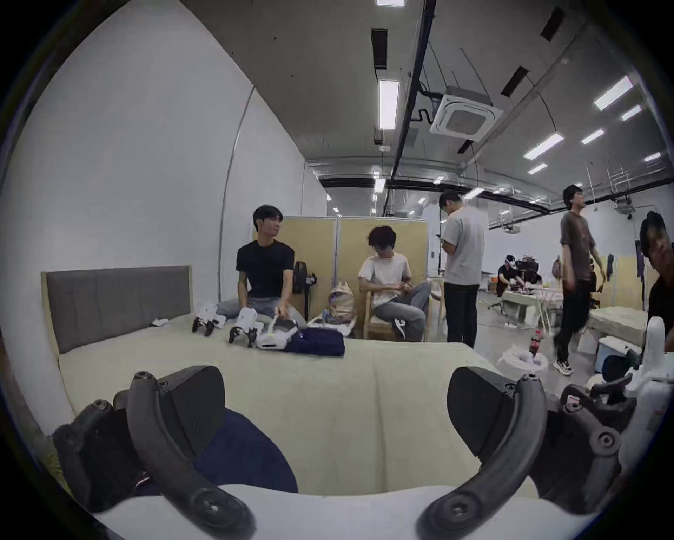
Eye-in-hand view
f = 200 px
Measured from the camera, the surface at (370,162) is 6.53 m away.
The distance between the camera and the surface at (487,320) comes out to 2.96 m.
From the viewpoint of this photo, the surface at (252,174) is 2.12 m away.
In the real scene, the surface at (424,141) and the surface at (252,174) are separated by 6.34 m, point to point.
